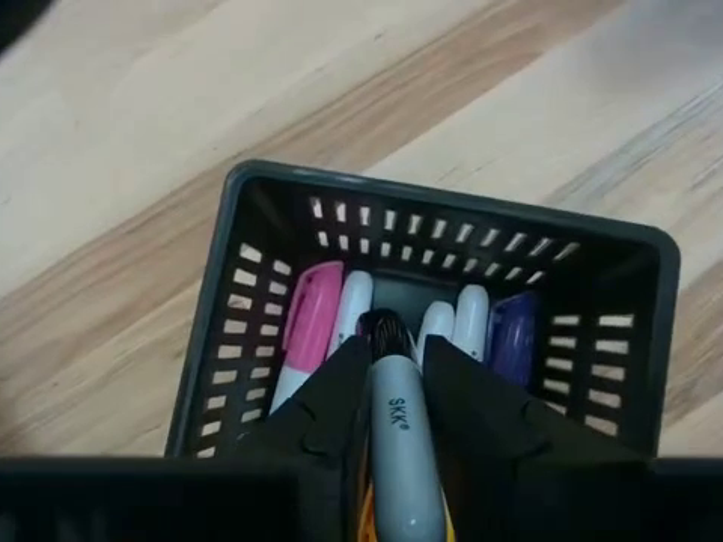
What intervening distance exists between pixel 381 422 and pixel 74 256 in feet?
0.495

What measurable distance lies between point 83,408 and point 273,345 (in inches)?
2.98

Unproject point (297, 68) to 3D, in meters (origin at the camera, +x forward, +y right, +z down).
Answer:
(0.186, -0.024, -0.077)

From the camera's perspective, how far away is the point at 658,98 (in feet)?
0.591

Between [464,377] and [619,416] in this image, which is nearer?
[464,377]

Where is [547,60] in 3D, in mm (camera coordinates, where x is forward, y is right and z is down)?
(183, 69, -79)

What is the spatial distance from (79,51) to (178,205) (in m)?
0.075

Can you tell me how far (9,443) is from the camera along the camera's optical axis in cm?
17.3

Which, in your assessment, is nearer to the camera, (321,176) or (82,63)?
(321,176)

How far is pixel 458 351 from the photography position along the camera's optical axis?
3.80 inches

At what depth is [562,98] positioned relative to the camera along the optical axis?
7.14 inches

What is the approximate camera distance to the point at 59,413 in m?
0.174

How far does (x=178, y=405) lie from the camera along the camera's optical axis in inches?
4.83

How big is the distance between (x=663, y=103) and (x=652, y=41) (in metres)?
0.024

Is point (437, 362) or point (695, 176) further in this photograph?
point (695, 176)

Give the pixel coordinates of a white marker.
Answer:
(395, 437)

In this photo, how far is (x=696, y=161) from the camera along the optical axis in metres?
0.177

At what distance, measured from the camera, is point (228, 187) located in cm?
12.5

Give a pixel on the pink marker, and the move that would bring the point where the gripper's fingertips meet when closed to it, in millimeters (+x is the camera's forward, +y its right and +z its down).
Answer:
[308, 325], offset (53, -26, -2)

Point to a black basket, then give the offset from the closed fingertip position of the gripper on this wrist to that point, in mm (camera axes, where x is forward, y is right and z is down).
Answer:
(603, 264), offset (24, 58, -22)
